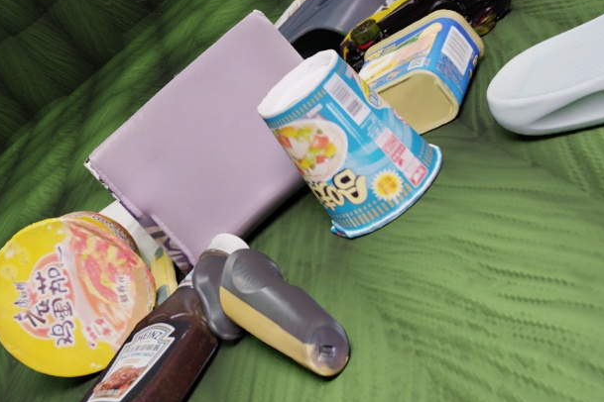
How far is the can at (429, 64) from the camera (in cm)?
72.8
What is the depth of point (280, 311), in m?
0.558
